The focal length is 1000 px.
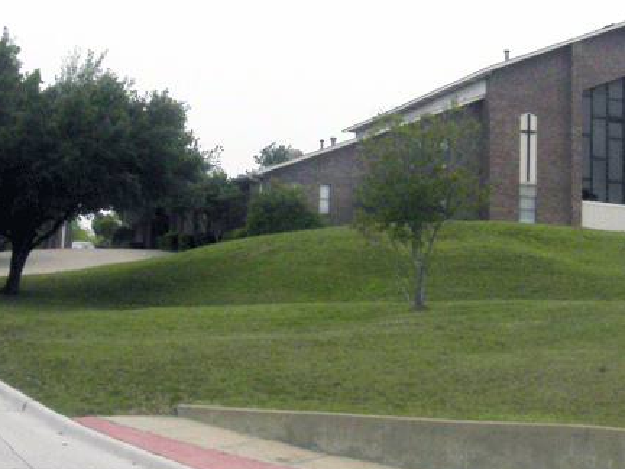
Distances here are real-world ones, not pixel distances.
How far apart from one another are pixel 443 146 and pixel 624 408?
11.4 meters

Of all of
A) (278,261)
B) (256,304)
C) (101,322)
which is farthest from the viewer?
(278,261)

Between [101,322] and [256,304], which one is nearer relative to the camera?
[101,322]

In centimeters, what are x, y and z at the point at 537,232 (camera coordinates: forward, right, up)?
(3798, 851, 8)

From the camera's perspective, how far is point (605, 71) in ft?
159

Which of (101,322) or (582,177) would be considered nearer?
(101,322)

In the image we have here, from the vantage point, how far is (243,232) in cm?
4582

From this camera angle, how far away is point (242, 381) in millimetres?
14071

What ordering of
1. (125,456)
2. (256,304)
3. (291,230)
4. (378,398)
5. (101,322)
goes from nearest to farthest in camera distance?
(125,456) → (378,398) → (101,322) → (256,304) → (291,230)

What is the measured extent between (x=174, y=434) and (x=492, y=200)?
34881mm

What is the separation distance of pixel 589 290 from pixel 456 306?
8.18 metres

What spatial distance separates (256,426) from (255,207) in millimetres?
32495

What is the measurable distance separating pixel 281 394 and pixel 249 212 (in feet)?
104

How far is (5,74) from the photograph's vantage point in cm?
2664

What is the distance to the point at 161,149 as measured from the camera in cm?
2753

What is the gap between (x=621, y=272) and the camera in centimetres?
3092

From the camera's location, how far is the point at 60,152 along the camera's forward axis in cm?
2553

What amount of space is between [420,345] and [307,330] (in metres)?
3.00

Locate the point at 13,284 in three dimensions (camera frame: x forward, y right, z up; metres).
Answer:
(28.43, -8.55, -1.43)

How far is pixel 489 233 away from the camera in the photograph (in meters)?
36.7

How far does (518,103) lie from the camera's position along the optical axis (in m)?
46.2

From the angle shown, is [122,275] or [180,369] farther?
[122,275]

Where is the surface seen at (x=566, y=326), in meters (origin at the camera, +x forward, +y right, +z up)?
(17.50, 4.42, -1.60)
